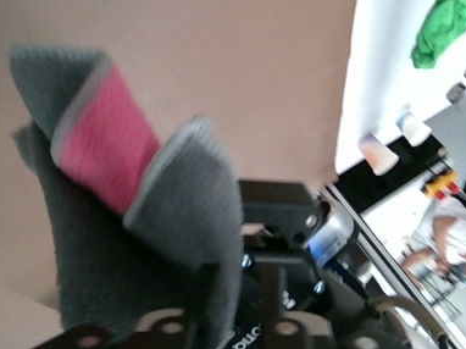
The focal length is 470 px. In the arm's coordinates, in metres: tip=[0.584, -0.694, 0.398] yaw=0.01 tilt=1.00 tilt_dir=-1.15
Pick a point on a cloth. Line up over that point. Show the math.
Cloth: pixel (122, 164)
Where the gripper would land: (230, 291)
Gap right in the image ≈ -0.011 m
Gap up in the image ≈ 0.025 m
Image right, in the arm's axes = (cos(yaw), sin(yaw)) = (cos(0.01), sin(0.01)) = (1.000, 0.010)
Image up, in the arm's axes = (-sin(yaw), cos(yaw)) = (-0.010, 1.000)
Move = gap right × image right + gap up × image up = -0.011 × (1.000, 0.010) + 0.025 × (-0.010, 1.000) = (-0.011, 0.025) m
Target = tip + move = (0.584, -0.694) + (-0.011, 0.025) = (0.573, -0.669) m
Distance to move = √((-0.011)² + 0.025²) = 0.027 m
Already lined up (within 0.02 m)? 0.027 ≥ 0.02, so no
